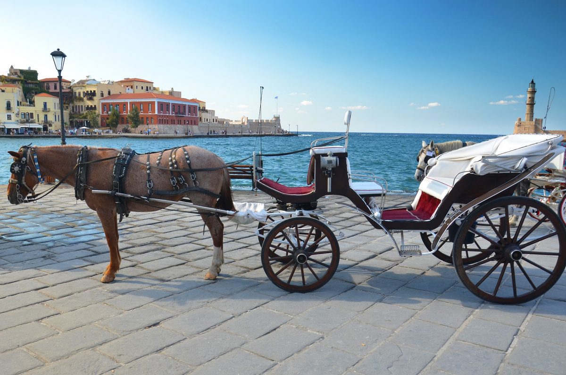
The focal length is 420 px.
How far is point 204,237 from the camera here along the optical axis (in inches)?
229

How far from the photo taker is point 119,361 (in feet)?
8.46

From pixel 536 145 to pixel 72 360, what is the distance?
3.74 meters

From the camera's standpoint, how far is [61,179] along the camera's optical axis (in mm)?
4223

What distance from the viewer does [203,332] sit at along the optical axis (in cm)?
297

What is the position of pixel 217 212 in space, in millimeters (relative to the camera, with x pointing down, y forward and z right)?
(240, 4055, -638)

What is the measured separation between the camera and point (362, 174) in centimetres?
421

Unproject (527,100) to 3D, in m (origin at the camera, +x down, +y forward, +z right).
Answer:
(-7.66, 37.03, 21.65)

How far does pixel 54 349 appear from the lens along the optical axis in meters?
2.72

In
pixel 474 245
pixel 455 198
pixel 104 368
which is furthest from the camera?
pixel 474 245

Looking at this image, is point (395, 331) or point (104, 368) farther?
point (395, 331)

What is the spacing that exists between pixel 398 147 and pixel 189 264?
68081 millimetres

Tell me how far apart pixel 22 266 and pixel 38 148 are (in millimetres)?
1302

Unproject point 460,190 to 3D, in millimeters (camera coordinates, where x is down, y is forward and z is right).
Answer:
(23, 3650, 1546)

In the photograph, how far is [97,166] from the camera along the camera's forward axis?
13.6ft

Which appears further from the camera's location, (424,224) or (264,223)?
(264,223)

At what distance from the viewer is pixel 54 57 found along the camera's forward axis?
12109mm

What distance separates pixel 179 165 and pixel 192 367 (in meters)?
2.12

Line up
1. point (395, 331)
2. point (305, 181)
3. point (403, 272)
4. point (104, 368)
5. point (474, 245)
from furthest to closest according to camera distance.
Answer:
point (305, 181), point (474, 245), point (403, 272), point (395, 331), point (104, 368)

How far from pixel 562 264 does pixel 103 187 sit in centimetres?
415

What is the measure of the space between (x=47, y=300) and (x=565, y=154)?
8.41 metres

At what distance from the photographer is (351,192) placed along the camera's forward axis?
3.78m
